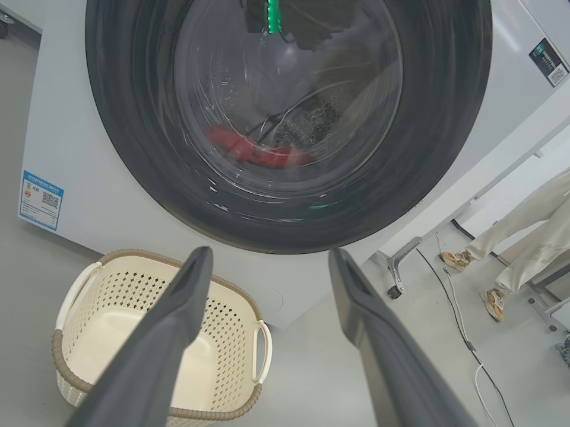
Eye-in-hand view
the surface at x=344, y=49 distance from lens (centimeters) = 36.5
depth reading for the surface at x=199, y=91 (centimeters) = 39.7
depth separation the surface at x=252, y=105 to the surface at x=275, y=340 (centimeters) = 23.3
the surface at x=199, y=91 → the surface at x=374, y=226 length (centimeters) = 31.6
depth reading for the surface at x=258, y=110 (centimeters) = 42.6
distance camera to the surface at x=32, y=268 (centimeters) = 44.8
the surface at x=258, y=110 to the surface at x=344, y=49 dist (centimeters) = 14.1
